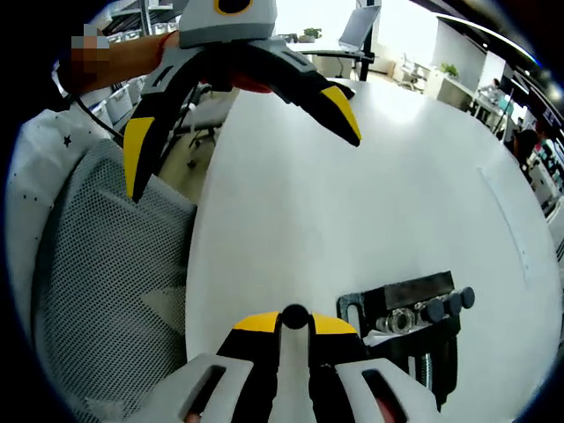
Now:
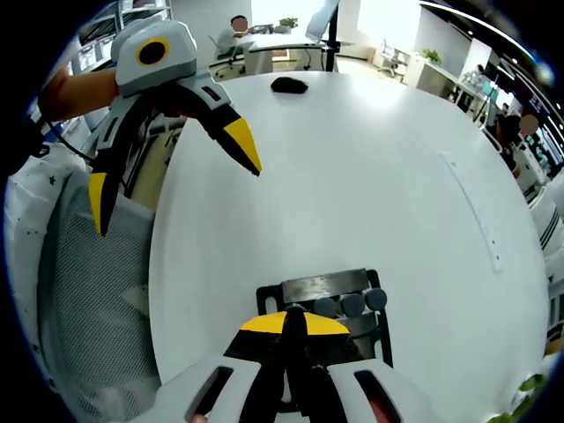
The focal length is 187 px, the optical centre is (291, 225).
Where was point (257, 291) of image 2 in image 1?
[340, 298]
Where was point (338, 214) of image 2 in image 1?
[409, 217]
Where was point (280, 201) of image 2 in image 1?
[352, 199]
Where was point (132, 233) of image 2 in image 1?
[165, 223]
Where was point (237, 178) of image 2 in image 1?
[299, 172]
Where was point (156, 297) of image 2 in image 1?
[193, 305]
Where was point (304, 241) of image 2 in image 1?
[381, 242]
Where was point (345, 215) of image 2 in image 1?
[415, 218]
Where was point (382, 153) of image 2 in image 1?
[434, 161]
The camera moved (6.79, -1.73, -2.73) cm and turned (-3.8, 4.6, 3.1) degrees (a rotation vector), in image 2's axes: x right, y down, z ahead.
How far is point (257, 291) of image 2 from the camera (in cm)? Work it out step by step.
Same point in image 1: (340, 298)
Lens distortion: too large to triangulate
Estimated depth ~ 19.0 cm
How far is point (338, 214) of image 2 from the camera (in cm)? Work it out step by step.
Same point in image 1: (409, 217)
Lens distortion: too large to triangulate
Estimated depth ~ 23.7 cm
